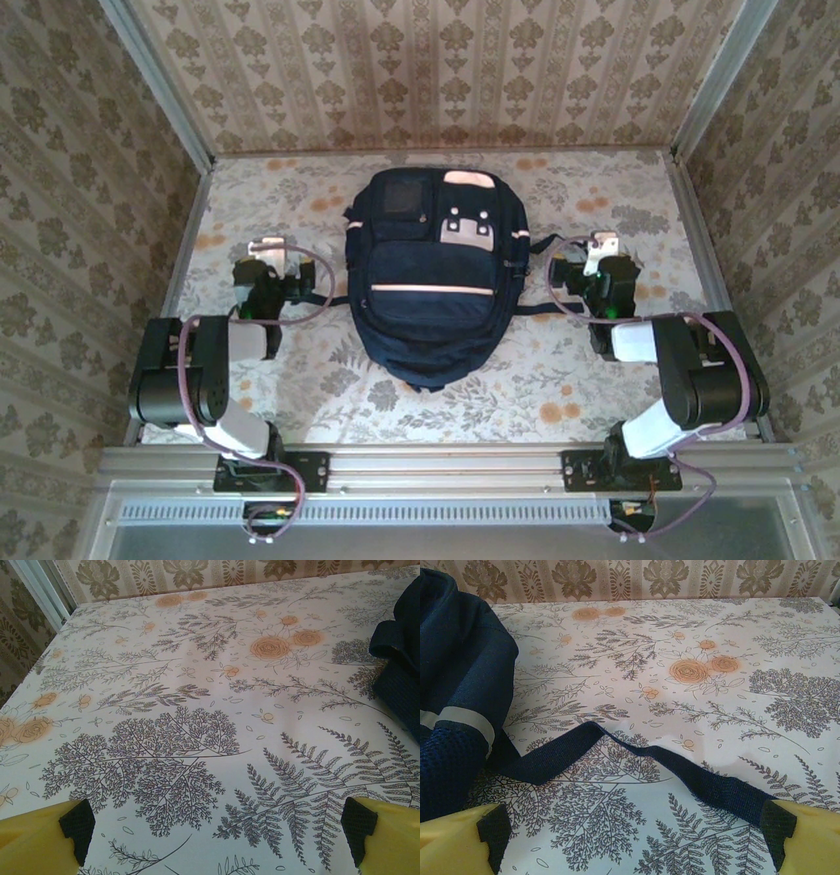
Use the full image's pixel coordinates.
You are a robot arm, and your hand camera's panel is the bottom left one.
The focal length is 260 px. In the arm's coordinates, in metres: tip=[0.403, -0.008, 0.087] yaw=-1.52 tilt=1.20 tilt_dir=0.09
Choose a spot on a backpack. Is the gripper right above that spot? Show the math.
Backpack: pixel (401, 671)
Going straight down, the gripper lands at: (231, 860)
Error right in the image ≈ 0.133 m
Error up in the image ≈ 0.110 m
Image right, in the arm's axes = (cos(yaw), sin(yaw)) = (cos(-1.52), sin(-1.52)) = (0.051, -0.999)
Image up, in the arm's axes = (-sin(yaw), cos(yaw)) = (0.999, 0.051)
Move = error right × image right + error up × image up = 0.133 × (0.051, -0.999) + 0.110 × (0.999, 0.051) = (0.117, -0.127) m
Goal = tip + move = (0.403, -0.008) + (0.117, -0.127) = (0.520, -0.135) m
Distance to move = √(0.117² + (-0.127)²) = 0.173 m
Lined up (within 0.02 m)? 0.173 ≥ 0.02, so no
